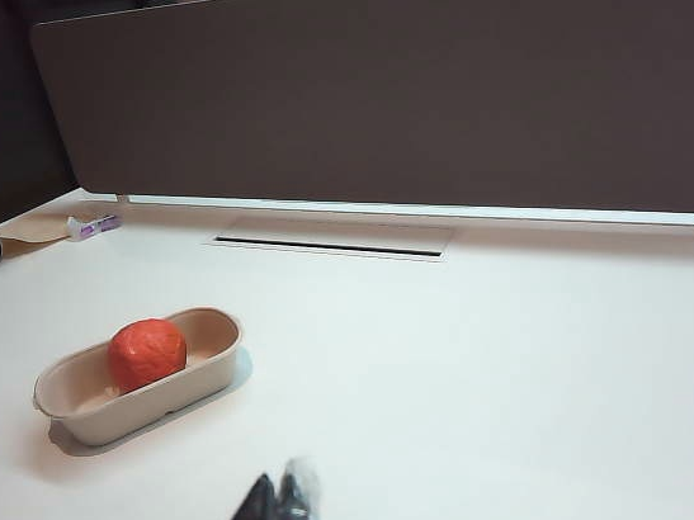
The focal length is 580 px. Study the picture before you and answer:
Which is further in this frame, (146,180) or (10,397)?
(146,180)

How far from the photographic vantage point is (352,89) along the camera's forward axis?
0.851 meters

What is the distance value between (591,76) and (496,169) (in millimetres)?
169

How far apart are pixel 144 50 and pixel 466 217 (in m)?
0.598

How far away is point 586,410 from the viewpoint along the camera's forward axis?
0.489m

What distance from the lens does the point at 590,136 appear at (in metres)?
0.761

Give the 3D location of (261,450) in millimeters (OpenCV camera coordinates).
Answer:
(-72, 161, 486)

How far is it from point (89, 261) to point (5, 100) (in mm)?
825

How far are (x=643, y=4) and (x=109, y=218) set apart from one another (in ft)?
2.910

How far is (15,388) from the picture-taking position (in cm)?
61.3

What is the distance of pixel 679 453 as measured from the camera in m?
0.437

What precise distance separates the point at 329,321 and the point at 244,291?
15.3cm

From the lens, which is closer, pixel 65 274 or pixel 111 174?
pixel 65 274

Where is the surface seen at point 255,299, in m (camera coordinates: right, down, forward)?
(-0.117, 0.051, 0.733)

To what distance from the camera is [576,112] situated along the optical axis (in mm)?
753

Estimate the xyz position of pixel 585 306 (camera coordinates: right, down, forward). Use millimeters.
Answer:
(259, 50, 634)

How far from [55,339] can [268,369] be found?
296 millimetres

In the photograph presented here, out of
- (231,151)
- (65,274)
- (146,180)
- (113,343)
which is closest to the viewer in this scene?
(113,343)

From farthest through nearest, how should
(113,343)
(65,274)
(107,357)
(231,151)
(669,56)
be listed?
(231,151)
(65,274)
(669,56)
(107,357)
(113,343)

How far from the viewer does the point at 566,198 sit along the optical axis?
2.673ft

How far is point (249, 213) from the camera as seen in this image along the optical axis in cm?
103.4

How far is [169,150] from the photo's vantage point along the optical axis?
1047 mm

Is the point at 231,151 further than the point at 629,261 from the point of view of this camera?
Yes
